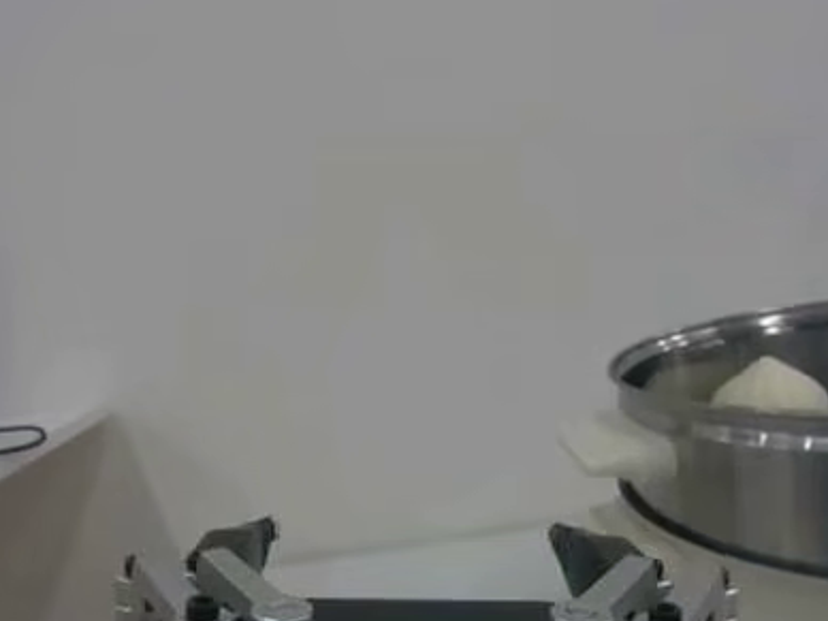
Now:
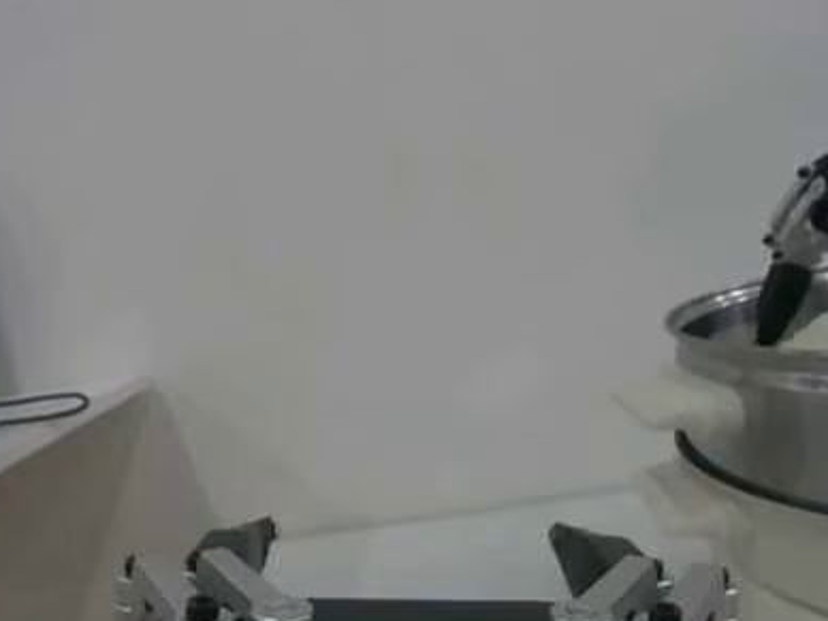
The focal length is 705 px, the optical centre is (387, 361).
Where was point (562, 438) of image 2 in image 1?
[519, 470]
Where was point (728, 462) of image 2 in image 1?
[665, 508]
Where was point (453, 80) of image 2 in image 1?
[414, 120]
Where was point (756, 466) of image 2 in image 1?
[692, 513]
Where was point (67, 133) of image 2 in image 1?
[29, 163]
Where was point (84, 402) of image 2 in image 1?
[41, 435]
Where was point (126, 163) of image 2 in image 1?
[89, 194]
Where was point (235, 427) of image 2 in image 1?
[196, 458]
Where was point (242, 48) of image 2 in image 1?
[207, 84]
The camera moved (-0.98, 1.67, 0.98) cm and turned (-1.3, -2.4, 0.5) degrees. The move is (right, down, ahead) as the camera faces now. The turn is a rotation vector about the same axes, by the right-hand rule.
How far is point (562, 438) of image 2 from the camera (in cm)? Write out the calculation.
Match in image 1: (519, 470)
Lens distortion: small
Corrected for the turn = (519, 470) rotated by (1.3, 2.4, -0.5) degrees = (550, 453)
Shift in y = 453 - 438 = 15 px
Pixels from centre = 453 - 361 = 92 px
Depth = (focal length · move down - pixels from centre · move ahead) / shift = (705 · 1.67 - 92 · 0.98) / 15 = (1177.35 - 90.16) / 15 = 1087.19 / 15 = 72.5 cm
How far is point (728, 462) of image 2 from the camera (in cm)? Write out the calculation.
Match in image 1: (665, 508)
Lens distortion: small
Corrected for the turn = (665, 508) rotated by (1.3, 2.4, -0.5) degrees = (700, 491)
Shift in y = 491 - 462 = 29 px
Pixels from centre = 491 - 361 = 130 px
Depth = (focal length · move down - pixels from centre · move ahead) / shift = (705 · 1.67 - 130 · 0.98) / 29 = (1177.35 - 127.4) / 29 = 1049.95 / 29 = 36.2 cm
